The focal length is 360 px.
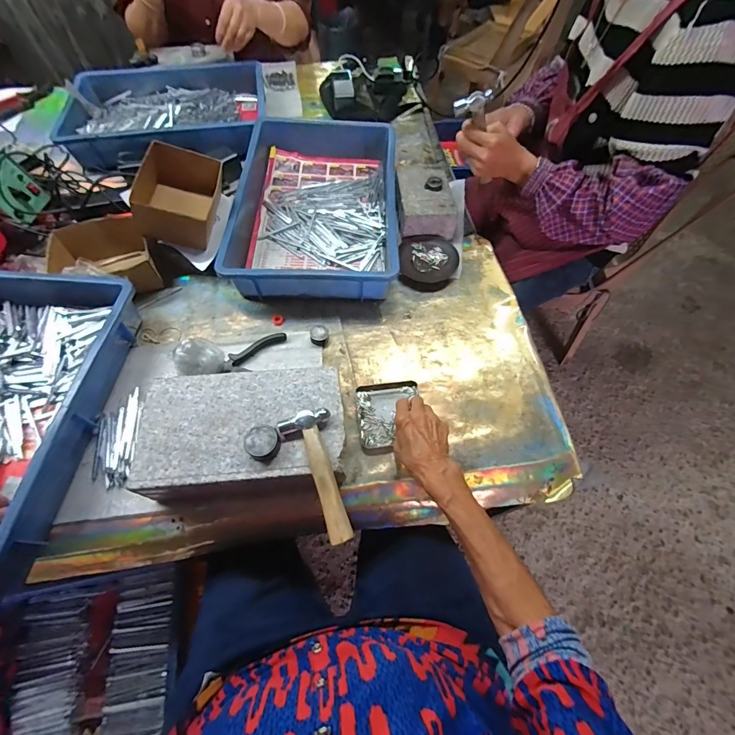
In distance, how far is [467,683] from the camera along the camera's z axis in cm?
38.7

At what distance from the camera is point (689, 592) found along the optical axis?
2.971ft

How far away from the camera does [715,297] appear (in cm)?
146.8

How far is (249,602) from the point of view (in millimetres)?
472

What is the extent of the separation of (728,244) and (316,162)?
6.356 feet

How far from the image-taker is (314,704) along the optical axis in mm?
285

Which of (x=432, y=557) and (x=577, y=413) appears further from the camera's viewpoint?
(x=577, y=413)

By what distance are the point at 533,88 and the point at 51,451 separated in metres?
1.045

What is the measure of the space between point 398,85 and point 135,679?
4.662ft

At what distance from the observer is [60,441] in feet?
1.477

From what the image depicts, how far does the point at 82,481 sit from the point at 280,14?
3.916 feet

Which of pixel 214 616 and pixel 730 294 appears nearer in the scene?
pixel 214 616

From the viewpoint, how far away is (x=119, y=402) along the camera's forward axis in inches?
21.08

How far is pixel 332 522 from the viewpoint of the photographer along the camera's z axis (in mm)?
383

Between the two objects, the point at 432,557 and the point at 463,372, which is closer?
the point at 432,557

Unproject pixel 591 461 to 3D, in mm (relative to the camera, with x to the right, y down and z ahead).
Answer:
(660, 276, 1067)

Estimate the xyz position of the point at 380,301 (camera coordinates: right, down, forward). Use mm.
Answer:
(23, -117, 639)

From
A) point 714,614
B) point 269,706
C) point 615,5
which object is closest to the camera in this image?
point 269,706

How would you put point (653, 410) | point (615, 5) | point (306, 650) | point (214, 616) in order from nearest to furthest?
point (306, 650) → point (214, 616) → point (615, 5) → point (653, 410)

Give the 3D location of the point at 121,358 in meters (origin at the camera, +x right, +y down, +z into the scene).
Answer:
(-0.387, -0.014, 0.570)

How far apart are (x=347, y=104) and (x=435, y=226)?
501 millimetres

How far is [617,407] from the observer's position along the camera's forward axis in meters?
1.152

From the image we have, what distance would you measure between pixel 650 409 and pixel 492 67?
1.440m
